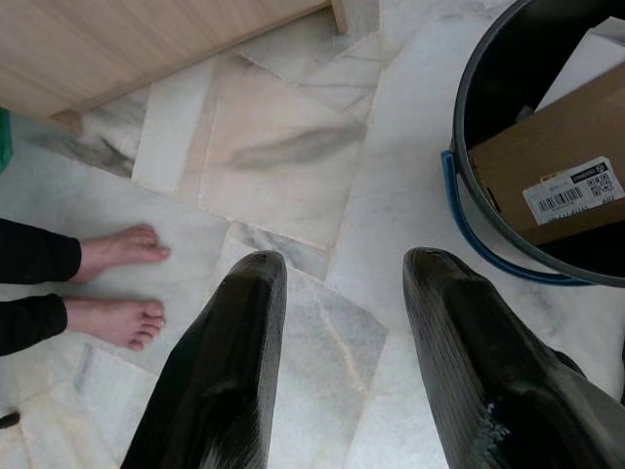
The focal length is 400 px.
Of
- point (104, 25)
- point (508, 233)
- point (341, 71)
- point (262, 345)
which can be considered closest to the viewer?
point (262, 345)

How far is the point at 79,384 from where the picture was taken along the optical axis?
766mm

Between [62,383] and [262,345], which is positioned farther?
[62,383]

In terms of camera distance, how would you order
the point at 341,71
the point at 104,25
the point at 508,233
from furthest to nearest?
the point at 341,71 → the point at 104,25 → the point at 508,233

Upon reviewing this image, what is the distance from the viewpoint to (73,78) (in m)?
0.638

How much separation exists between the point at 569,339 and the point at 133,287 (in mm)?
742

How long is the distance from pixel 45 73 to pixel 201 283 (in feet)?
1.345

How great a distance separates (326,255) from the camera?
668mm

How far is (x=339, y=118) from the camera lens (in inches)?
27.10

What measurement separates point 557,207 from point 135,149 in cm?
72.6

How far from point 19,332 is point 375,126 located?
68.0 centimetres

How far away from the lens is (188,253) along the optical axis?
0.727 meters

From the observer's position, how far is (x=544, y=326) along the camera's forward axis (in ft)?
1.922

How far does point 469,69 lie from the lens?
35.5cm

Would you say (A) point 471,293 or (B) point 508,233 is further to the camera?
(B) point 508,233

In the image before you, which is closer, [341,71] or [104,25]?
[104,25]

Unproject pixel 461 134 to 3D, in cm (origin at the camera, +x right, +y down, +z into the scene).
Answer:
(13.4, -9.2, 35.9)

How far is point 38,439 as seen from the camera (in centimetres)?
77.9

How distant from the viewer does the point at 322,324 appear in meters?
0.656

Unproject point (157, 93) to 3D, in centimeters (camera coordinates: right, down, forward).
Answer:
(-30.7, -27.8, 77.2)

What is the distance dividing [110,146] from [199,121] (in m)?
0.202

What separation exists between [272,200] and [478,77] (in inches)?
15.56

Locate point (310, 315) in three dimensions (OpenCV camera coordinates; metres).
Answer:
(-0.007, 0.134, 0.662)
